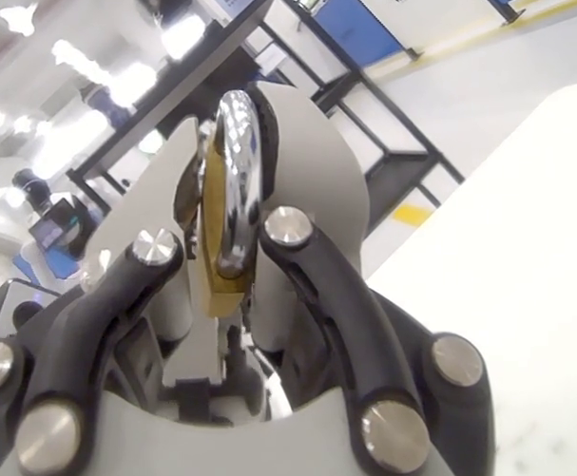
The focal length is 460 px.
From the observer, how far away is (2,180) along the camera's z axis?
15.860ft

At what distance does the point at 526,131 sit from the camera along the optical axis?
2.053 ft

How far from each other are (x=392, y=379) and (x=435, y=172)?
6.687ft

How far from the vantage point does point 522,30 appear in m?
2.68

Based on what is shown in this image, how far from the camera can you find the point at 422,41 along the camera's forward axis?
373.6cm

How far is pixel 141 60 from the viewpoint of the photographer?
15.752ft

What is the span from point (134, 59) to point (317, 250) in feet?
17.75

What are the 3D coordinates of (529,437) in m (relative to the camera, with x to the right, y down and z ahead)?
(0.160, 0.131, 0.350)

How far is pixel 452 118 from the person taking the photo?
2.61m

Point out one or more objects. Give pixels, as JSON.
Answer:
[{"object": "steel shackle", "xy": [231, 198]}]

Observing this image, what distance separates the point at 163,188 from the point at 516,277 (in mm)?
434

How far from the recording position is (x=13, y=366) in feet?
0.24

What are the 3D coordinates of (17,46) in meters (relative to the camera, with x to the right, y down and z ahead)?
(-2.511, -1.712, 3.706)

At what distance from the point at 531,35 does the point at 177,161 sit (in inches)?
119.65

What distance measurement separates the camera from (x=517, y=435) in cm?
35.7
